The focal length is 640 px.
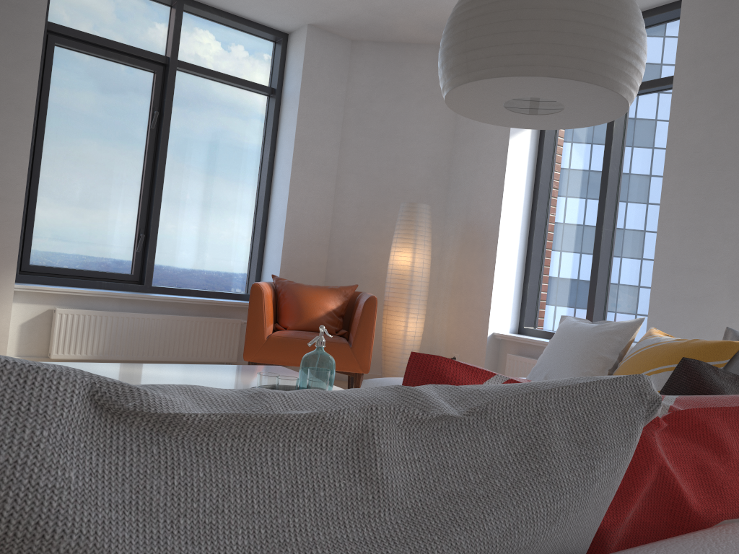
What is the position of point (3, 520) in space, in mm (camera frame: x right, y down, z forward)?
(-135, 90, 236)

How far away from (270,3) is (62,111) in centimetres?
180

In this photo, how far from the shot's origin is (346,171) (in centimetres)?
565

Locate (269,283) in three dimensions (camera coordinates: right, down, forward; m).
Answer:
(-0.75, 0.05, 4.82)

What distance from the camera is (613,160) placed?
4639 millimetres

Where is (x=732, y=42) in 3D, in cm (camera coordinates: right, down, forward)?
(207, -134, 365)

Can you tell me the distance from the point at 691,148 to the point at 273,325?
3.00 m

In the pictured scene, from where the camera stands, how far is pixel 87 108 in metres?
4.90

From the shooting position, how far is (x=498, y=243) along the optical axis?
4972 millimetres

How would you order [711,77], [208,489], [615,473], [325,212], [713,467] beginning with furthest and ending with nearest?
[325,212]
[711,77]
[713,467]
[615,473]
[208,489]

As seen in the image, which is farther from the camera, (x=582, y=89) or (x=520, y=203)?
(x=520, y=203)

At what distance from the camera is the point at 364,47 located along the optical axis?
566 cm

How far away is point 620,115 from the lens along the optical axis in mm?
1915

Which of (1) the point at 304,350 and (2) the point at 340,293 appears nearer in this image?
(1) the point at 304,350

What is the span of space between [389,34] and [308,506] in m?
5.57

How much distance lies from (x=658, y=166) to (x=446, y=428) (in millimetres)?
4579

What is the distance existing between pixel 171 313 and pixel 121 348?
0.48m

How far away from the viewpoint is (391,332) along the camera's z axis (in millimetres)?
5040

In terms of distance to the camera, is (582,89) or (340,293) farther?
(340,293)

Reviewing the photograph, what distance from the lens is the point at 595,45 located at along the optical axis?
1.64 metres

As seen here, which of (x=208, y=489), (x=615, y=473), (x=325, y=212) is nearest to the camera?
(x=208, y=489)

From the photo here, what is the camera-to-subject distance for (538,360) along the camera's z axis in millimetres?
3115

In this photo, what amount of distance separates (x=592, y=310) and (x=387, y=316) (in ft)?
5.04
